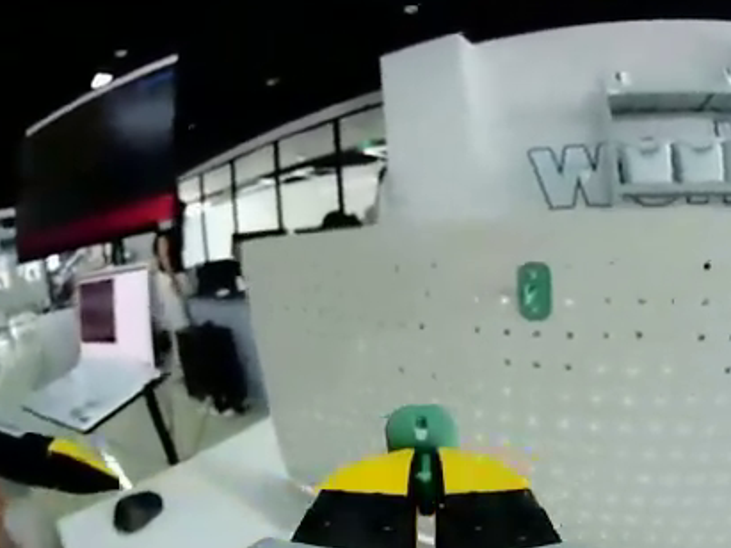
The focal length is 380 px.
Based on this photo, what's the distance between the green hook at <422, 429> and pixel <386, 463>?
Options: 2 cm | 3 cm
3 cm
Based on this photo, what's the distance between pixel <281, 301> and the white pegboard at <703, 386>?
Options: 220 cm | 43 cm | 128 cm | 75 cm
43 cm
Based on this photo, what's the distance between pixel <365, 184> and pixel <383, 239>?
Options: 367 cm | 209 cm
367 cm
Based on this photo, what's the distance between pixel <347, 419> and pixel <554, 483>?
Options: 14 cm | 23 cm
23 cm
Would you say the green hook at <422, 429> sits under 7 cm away from the camera?
Options: Yes | No
No
I'd like the distance from the camera to the white pegboard at <703, 386>.
Options: 27 cm | 12 cm | 18 cm | 8 cm
18 cm
